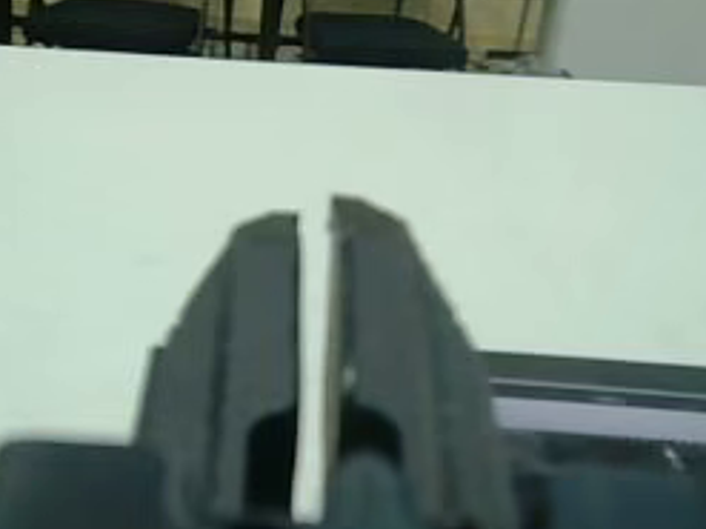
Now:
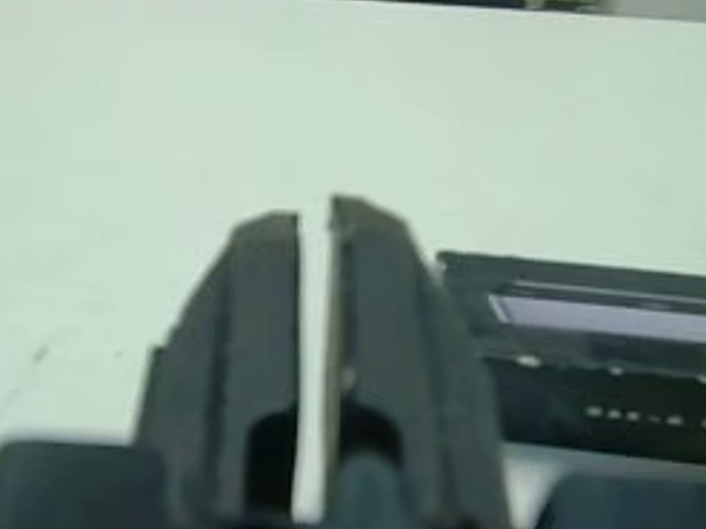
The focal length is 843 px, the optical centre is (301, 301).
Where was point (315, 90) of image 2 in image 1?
[262, 161]
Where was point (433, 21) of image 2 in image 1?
[378, 85]
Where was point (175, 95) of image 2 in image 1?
[120, 170]
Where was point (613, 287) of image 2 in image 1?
[566, 380]
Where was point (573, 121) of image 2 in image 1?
[519, 189]
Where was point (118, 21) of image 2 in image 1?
[62, 90]
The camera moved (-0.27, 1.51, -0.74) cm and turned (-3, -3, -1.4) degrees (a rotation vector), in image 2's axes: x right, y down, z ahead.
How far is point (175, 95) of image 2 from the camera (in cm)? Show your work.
In image 1: (120, 170)
Lens distortion: small
Corrected for the turn = (120, 170) rotated by (3, 3, 1.4) degrees = (168, 122)
Disparity in y = 122 − 95 = 27 px
Pixels from centre = 122 − 301 = -179 px
Depth = (focal length × move down − pixels from centre × move ahead) ÷ disparity = (843 × 1.51 − (-179) × (-0.74)) ÷ 27 = (1272.93 − 132.46) ÷ 27 = 1140.47 ÷ 27 = 42.2 cm
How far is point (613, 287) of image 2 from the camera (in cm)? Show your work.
In image 1: (566, 380)
Lens distortion: small
Corrected for the turn = (566, 380) rotated by (3, 3, 1.4) degrees = (613, 344)
Disparity in y = 344 − 287 = 57 px
Pixels from centre = 344 − 301 = 43 px
Depth = (focal length × move down − pixels from centre × move ahead) ÷ disparity = (843 × 1.51 − 43 × (-0.74)) ÷ 57 = (1272.93 − (-31.82)) ÷ 57 = 1304.75 ÷ 57 = 22.9 cm
